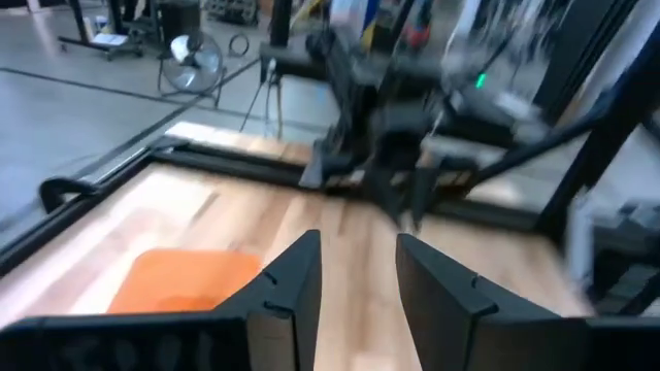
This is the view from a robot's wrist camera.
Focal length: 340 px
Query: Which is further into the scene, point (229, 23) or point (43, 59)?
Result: point (229, 23)
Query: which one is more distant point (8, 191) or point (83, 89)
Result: point (83, 89)
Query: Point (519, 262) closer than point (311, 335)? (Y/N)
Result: N
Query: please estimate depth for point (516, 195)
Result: 0.67 meters
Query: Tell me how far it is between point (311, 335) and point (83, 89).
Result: 3.65 meters
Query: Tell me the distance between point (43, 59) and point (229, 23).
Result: 2.27 meters
